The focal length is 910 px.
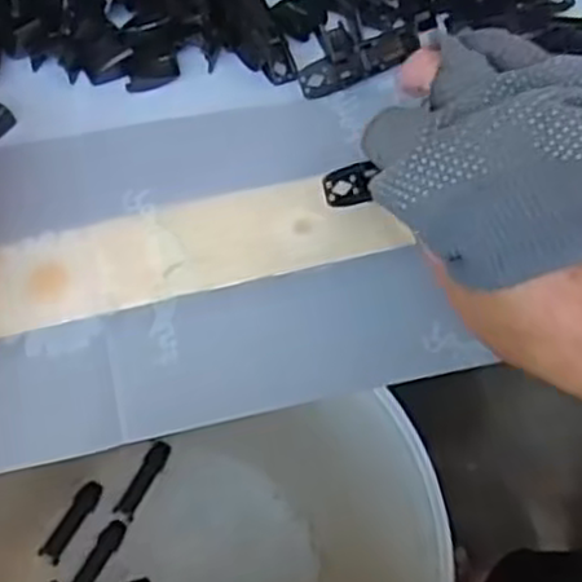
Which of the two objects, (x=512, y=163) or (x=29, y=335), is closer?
(x=512, y=163)

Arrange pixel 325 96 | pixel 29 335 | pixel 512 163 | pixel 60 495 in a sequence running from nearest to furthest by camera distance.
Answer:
pixel 512 163, pixel 29 335, pixel 325 96, pixel 60 495

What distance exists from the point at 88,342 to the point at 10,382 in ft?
0.103

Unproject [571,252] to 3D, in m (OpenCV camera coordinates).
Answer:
(0.088, -0.012, 0.288)

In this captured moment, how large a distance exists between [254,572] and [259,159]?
50.6cm

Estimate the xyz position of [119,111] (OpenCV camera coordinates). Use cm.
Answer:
(-7.2, -7.5, 37.7)

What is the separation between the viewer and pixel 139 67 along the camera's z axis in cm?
37.6

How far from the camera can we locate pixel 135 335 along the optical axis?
0.343 m

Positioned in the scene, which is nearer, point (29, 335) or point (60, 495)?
point (29, 335)

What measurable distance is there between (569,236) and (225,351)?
137 millimetres

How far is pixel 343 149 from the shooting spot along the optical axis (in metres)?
0.367

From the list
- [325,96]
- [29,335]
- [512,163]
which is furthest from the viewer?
[325,96]

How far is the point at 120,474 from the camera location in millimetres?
800

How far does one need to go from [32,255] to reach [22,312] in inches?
0.88

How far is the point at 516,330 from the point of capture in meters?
0.300

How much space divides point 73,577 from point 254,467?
0.562 feet

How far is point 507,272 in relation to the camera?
28.8cm

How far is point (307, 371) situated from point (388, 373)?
3.3 centimetres

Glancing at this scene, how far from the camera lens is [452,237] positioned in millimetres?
298

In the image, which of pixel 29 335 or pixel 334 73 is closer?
pixel 29 335

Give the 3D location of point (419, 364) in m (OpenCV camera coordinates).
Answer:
(0.051, 0.028, 0.368)

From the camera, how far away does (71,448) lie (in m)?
0.352

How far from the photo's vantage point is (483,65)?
0.322 metres
